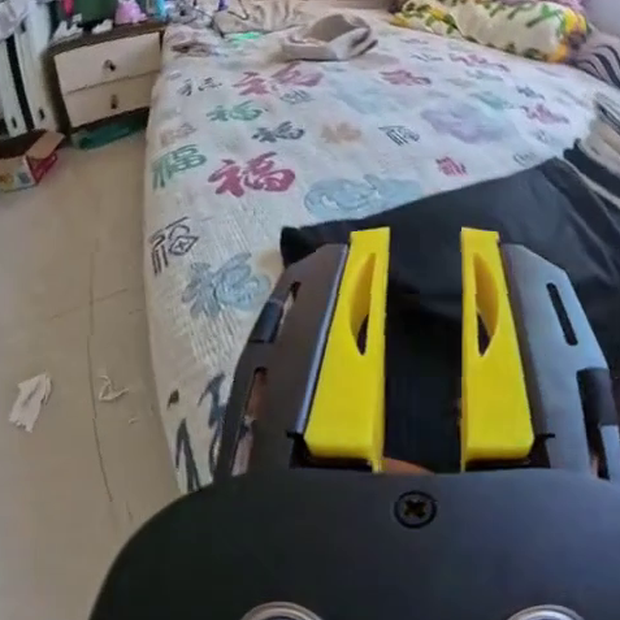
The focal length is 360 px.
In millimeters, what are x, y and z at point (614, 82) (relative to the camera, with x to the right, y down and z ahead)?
(1170, -871, 886)

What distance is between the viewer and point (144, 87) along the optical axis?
1404mm

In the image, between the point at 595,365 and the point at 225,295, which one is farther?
the point at 225,295

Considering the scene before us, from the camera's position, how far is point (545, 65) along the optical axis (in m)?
0.964

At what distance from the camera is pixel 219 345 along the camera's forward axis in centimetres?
31.0

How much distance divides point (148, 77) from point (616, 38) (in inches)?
82.72

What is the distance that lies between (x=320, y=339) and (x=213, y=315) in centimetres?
25.8

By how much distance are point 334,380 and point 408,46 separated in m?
1.312

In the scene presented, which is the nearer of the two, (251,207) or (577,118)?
(251,207)

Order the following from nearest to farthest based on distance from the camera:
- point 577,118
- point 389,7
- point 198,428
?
point 198,428 → point 577,118 → point 389,7

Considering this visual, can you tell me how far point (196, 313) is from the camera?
0.336 m

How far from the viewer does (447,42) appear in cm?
107.8

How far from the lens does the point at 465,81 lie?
2.388 ft

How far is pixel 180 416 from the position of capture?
0.294m

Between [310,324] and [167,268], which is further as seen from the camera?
[167,268]

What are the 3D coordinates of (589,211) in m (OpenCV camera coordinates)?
(0.363, -0.117, 0.369)

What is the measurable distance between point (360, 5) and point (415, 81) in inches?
60.40

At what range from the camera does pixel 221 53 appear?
925 millimetres

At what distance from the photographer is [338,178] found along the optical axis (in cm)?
47.3

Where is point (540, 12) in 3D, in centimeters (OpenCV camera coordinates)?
(87.3, -120.0, 92.7)

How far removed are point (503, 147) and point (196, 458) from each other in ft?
2.027

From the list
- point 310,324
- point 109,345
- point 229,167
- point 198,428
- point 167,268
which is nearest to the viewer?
point 310,324

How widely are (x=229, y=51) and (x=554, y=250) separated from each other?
1086 millimetres
